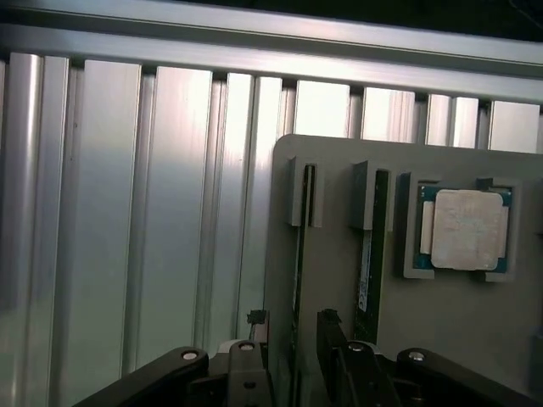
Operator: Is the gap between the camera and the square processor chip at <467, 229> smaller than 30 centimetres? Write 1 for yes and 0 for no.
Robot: 1
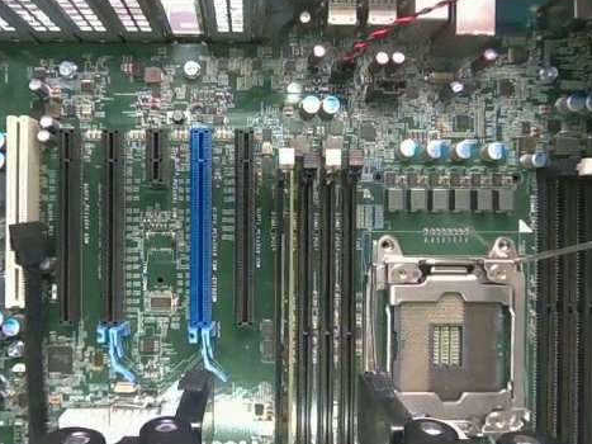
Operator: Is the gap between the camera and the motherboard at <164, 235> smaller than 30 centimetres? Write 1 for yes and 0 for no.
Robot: 1
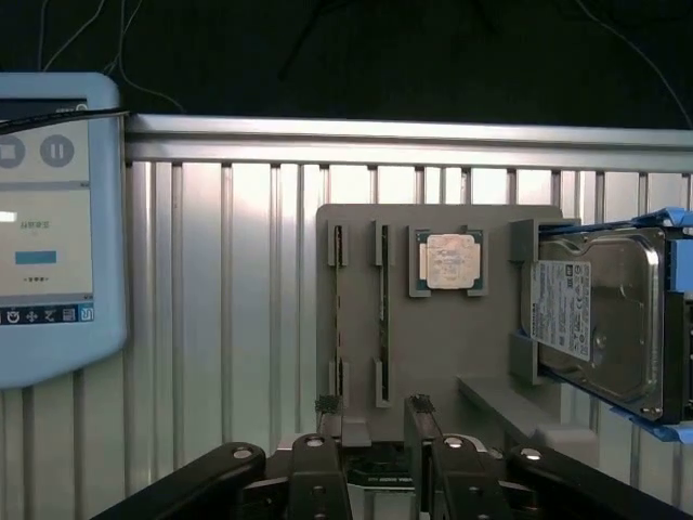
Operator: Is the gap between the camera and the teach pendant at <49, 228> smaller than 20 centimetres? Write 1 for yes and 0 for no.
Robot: 0
